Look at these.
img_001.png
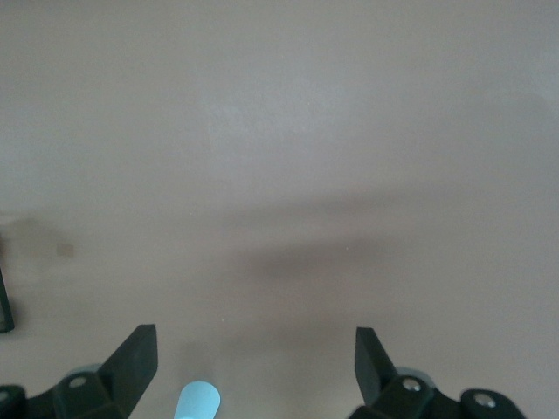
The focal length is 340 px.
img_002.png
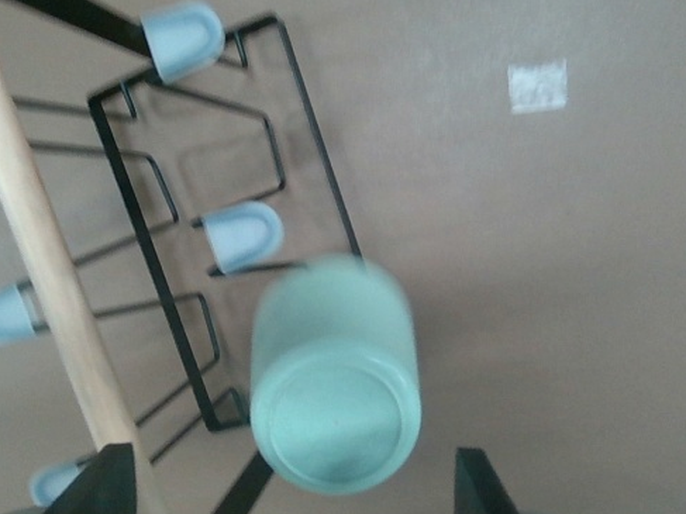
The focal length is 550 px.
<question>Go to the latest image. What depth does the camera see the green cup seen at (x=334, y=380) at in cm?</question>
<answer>approx. 18.8 centimetres</answer>
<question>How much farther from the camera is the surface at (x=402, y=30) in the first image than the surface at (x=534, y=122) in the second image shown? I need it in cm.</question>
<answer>22.2 centimetres</answer>
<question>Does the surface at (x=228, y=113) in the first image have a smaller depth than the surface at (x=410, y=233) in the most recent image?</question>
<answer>no</answer>
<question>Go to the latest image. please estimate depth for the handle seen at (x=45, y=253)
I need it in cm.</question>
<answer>approx. 16.7 centimetres</answer>
